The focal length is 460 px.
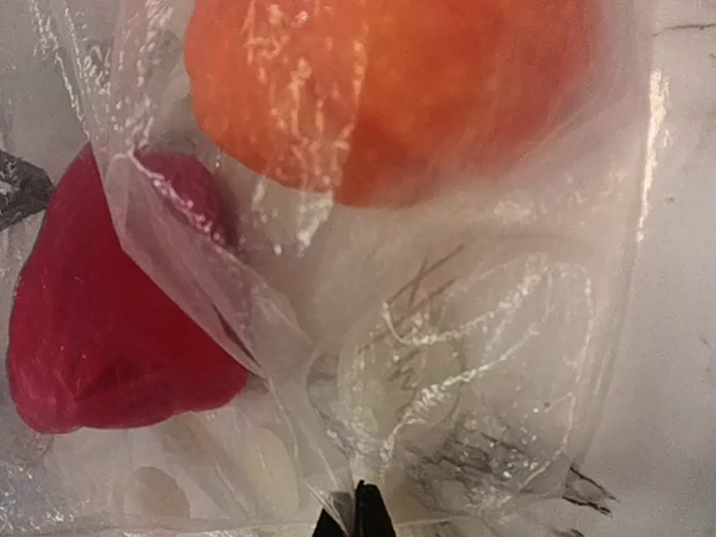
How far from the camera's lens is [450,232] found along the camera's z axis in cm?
9.8

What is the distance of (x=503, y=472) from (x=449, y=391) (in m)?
0.022

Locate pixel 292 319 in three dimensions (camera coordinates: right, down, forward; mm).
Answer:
(-17, 13, 117)

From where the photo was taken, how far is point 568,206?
0.084m

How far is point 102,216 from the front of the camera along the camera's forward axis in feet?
0.362

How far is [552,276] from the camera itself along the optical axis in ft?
0.282

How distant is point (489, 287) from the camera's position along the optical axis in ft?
0.308

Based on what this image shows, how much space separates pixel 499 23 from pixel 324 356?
8.9cm

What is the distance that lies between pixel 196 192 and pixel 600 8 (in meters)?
0.109

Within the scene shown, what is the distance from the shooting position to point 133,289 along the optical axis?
0.107 metres

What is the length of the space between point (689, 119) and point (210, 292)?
0.116 m

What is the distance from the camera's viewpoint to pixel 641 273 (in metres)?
0.075

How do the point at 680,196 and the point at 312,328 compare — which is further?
the point at 312,328

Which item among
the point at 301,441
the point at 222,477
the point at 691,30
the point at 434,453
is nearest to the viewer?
the point at 691,30

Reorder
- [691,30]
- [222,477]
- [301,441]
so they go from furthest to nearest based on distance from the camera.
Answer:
[222,477], [301,441], [691,30]

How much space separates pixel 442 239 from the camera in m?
0.100

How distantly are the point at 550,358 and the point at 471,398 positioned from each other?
0.77 inches

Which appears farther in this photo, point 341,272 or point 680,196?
point 341,272

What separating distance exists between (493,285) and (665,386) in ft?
0.135

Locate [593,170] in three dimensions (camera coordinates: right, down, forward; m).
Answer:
(0.046, -0.019, 0.081)

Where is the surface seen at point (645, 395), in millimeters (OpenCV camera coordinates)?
(54, 23, 72)

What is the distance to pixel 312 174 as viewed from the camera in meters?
0.106

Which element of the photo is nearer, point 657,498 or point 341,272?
point 657,498
